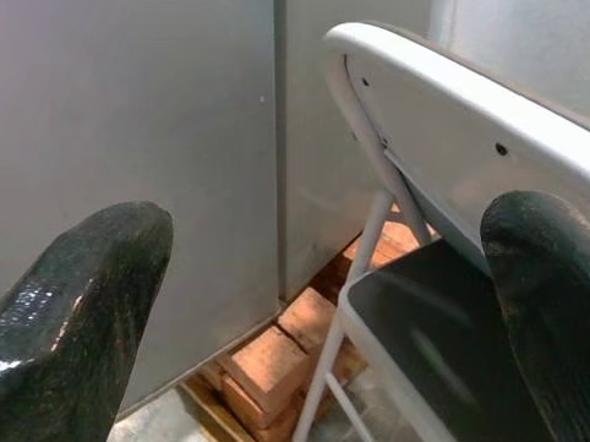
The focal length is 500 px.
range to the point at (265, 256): 27.9 inches
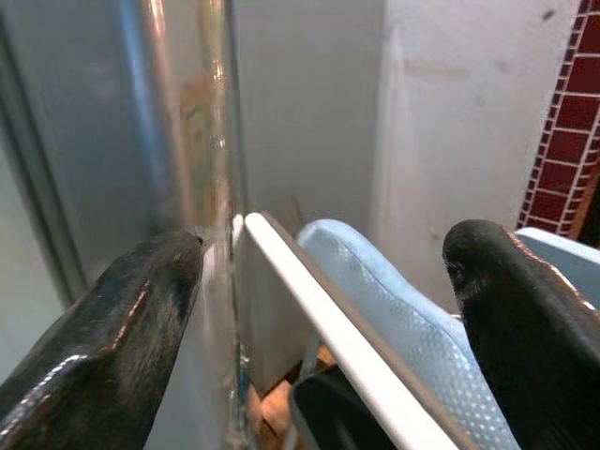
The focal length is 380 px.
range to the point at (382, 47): 30.3 inches
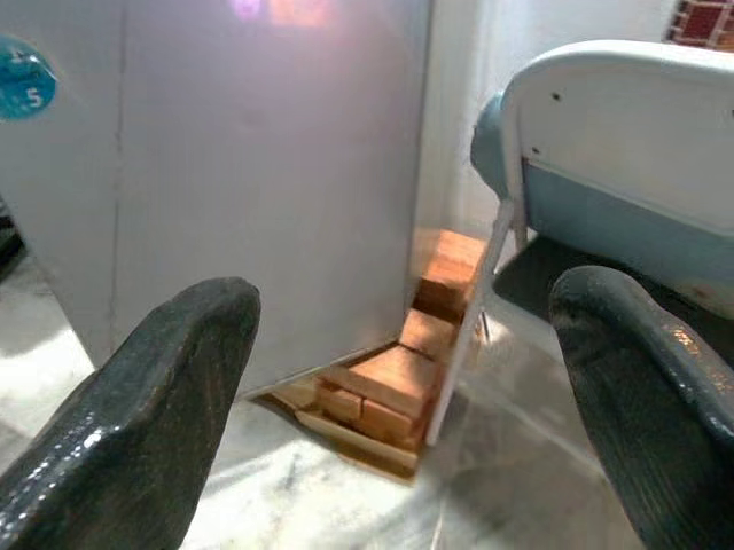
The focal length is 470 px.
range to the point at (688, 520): 2.5 inches
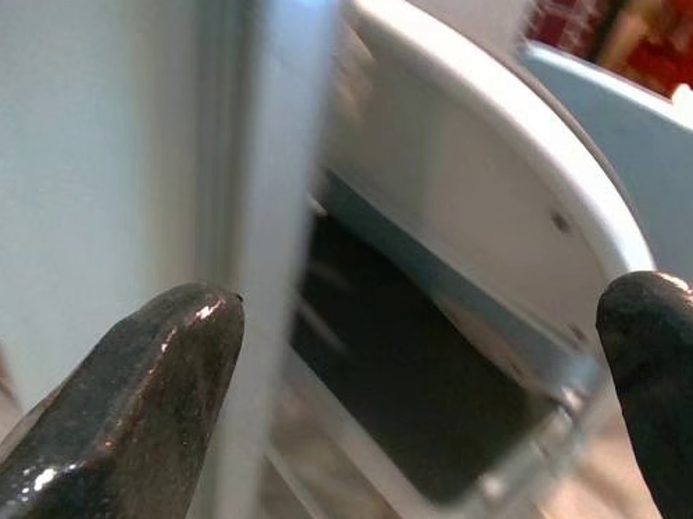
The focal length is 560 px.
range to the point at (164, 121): 6.3 inches
